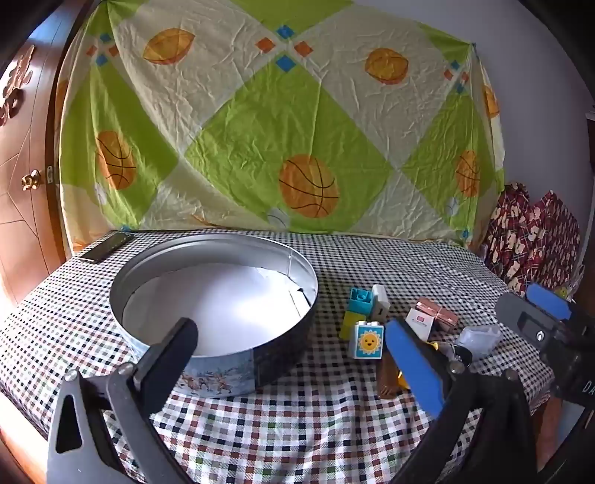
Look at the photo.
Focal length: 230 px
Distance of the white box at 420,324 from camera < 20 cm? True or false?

false

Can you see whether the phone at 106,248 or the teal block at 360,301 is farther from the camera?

the phone

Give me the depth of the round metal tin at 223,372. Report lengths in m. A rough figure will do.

0.17 m

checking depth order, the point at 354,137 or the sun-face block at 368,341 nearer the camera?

the sun-face block at 368,341

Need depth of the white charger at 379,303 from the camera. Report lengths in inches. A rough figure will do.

12 in

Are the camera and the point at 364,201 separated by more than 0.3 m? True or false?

true

